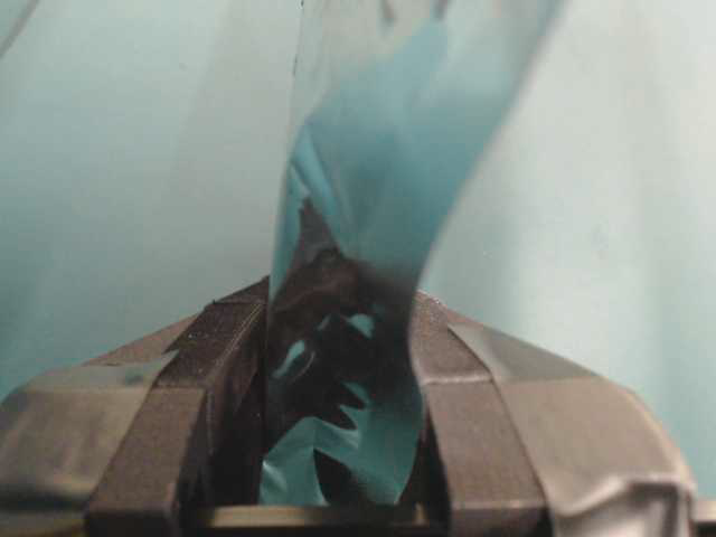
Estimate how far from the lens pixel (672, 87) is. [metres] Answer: About 0.250 metres.
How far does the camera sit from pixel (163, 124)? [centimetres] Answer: About 20.5 centimetres.
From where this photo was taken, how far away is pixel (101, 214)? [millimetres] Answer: About 186 millimetres.
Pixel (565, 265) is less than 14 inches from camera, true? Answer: Yes.
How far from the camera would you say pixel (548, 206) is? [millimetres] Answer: About 211 millimetres.
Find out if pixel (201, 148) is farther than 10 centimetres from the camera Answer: Yes.
